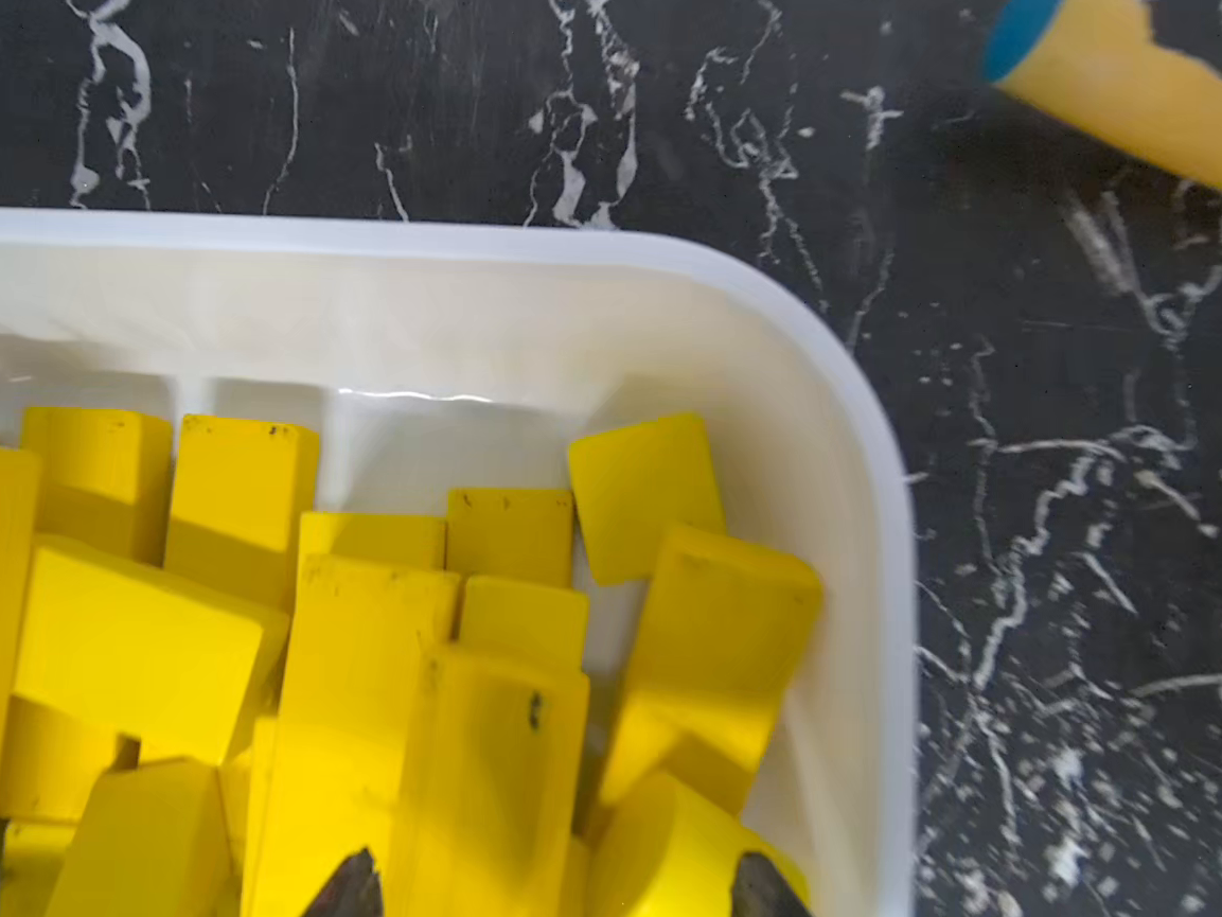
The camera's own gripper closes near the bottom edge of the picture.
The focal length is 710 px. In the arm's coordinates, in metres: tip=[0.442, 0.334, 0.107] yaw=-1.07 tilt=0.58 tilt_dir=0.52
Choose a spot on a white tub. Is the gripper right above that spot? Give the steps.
White tub: at (453, 347)
Going straight down, the gripper lands at: (566, 820)
Gap right in the picture ≈ -0.026 m
Gap up in the picture ≈ 0.087 m
Picture right, in the arm's axes = (cos(yaw), sin(yaw)) = (cos(-1.07), sin(-1.07)) = (0.480, -0.877)
Picture up, in the arm's axes = (-sin(yaw), cos(yaw)) = (0.877, 0.480)
Move = gap right · picture right + gap up · picture up = -0.026 · (0.480, -0.877) + 0.087 · (0.877, 0.480) = (0.064, 0.065) m
New position = tip + move = (0.442, 0.334) + (0.064, 0.065) = (0.506, 0.399) m
Length of the move = √(0.064² + 0.065²) = 0.091 m
Lined up (within 0.02 m)? 0.091 ≥ 0.02, so no
